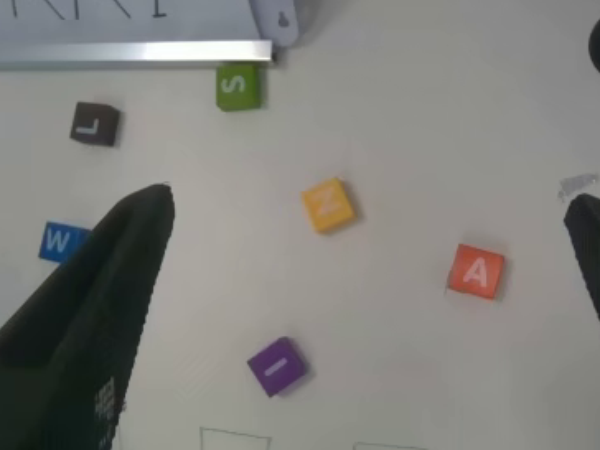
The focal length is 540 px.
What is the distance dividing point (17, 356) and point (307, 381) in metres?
0.306

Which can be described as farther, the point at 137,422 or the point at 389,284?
the point at 137,422

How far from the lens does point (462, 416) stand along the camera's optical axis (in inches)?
13.60

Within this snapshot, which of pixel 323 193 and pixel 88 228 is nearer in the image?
pixel 323 193

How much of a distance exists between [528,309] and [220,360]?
0.217 m

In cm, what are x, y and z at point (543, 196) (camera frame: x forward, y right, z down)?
(35.2, 16.4, -1.9)

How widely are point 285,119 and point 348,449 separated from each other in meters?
0.238

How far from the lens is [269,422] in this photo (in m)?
0.374

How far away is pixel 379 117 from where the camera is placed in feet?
1.264

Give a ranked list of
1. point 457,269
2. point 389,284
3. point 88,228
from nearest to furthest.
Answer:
point 457,269 → point 389,284 → point 88,228

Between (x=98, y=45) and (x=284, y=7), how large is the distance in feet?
0.512

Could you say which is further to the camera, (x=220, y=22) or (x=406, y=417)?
(x=220, y=22)

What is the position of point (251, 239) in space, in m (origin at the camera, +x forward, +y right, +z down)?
(0.395, -0.035, 0.011)

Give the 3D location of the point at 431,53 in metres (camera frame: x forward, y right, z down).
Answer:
(0.383, 0.095, -0.124)

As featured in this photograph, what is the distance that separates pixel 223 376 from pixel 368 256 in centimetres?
13.5

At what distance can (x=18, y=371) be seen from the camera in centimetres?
8.1

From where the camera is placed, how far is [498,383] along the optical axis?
343mm

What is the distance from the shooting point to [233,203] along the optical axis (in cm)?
40.2

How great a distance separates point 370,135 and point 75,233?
23.3cm

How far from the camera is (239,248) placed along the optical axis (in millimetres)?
396

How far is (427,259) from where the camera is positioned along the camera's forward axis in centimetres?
36.4

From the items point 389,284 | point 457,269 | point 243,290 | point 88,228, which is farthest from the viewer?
point 88,228

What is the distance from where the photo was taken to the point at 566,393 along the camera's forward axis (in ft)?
1.092
